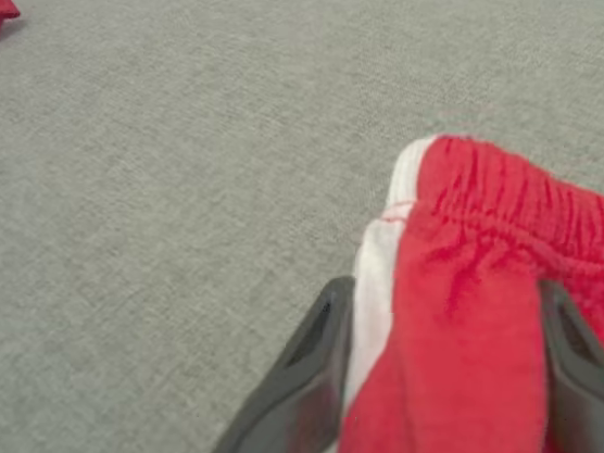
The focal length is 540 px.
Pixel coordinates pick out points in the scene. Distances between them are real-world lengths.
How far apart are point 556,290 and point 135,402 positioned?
3.54 inches

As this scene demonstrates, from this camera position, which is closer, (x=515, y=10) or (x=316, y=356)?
(x=316, y=356)

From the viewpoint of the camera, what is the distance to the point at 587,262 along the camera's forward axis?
4.18 inches

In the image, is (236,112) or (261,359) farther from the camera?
(236,112)

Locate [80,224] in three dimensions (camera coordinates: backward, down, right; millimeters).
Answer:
(-171, 0, -61)

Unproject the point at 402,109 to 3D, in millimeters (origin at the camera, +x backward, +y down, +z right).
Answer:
(-170, -37, 32)

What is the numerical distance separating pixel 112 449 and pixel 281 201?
72mm

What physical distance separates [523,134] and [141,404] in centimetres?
11.9

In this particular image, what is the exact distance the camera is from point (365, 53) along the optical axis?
0.20m

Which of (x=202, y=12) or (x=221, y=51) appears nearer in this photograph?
(x=221, y=51)

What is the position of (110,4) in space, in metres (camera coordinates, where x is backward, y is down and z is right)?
(-0.295, -0.109, -0.092)

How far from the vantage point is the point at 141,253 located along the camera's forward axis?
15.4cm

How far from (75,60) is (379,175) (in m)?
0.16

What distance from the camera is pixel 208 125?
0.19 metres

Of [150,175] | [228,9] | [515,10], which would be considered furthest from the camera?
[228,9]

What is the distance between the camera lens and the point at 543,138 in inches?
5.66

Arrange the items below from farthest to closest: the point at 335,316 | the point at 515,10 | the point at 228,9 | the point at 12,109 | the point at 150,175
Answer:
the point at 228,9, the point at 12,109, the point at 515,10, the point at 150,175, the point at 335,316

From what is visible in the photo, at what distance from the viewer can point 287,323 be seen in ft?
0.41

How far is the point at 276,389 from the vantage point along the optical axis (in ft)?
0.27

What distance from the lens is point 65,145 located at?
0.670ft

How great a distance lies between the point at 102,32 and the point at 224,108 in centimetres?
10.7

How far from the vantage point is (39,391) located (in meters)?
0.13

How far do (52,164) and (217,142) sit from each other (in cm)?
5.7
